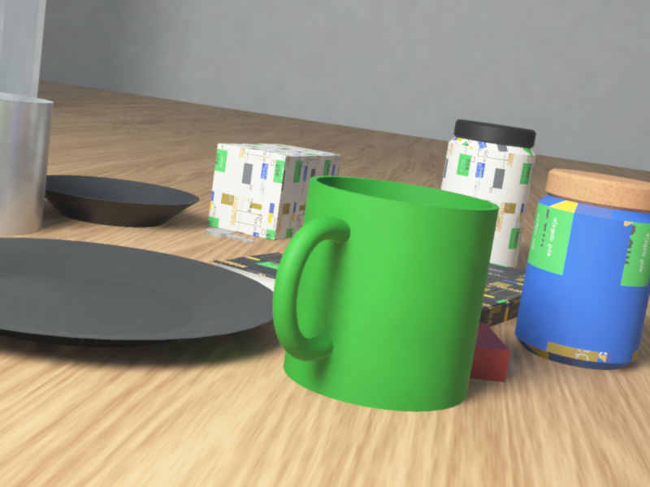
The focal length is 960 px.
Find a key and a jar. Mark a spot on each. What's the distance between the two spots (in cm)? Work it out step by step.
Key: pixel (226, 234), depth ≈ 78.9 cm
Jar: pixel (587, 271), depth ≈ 52.3 cm
Gap across the image ≈ 22.6 cm
Depth gap = 78.9 − 52.3 = 26.6 cm
Distance = √(gap across the image² + depth gap²) = √(22.6² + 26.6²) = 34.9 cm
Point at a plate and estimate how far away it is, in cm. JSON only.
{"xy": [115, 192], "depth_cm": 85.7}
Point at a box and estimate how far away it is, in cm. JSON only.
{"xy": [265, 187], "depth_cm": 80.5}
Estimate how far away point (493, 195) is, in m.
0.772
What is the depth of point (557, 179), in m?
0.537
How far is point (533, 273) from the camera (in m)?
0.548
